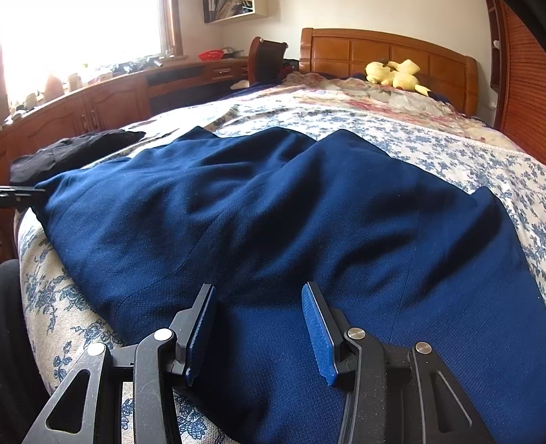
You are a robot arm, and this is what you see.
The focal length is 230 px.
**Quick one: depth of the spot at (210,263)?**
approx. 12.4 centimetres

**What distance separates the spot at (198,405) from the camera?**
approx. 7.5 centimetres

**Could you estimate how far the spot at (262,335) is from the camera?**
approx. 10.2 centimetres

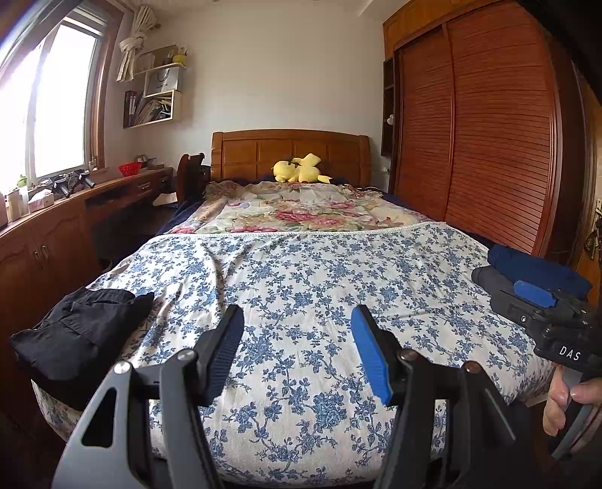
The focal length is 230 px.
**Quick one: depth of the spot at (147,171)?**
approx. 164.1 centimetres

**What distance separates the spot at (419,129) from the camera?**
approx. 133.8 centimetres

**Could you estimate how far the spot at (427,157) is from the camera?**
approx. 130.5 centimetres

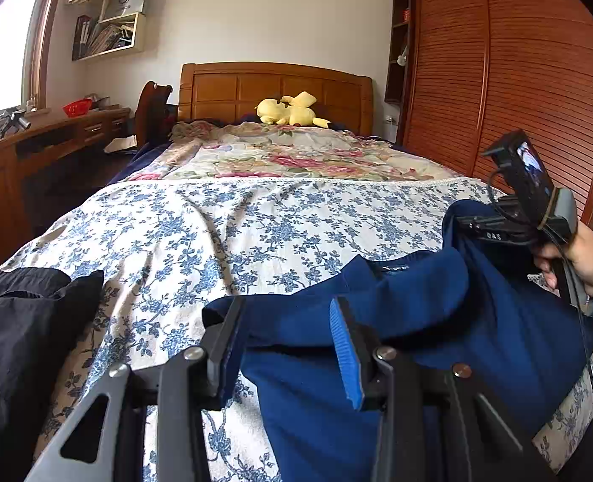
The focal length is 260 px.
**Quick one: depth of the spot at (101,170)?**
approx. 97.0 centimetres

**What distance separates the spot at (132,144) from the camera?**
approx. 117.8 centimetres

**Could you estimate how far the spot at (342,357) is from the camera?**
approx. 8.5 centimetres

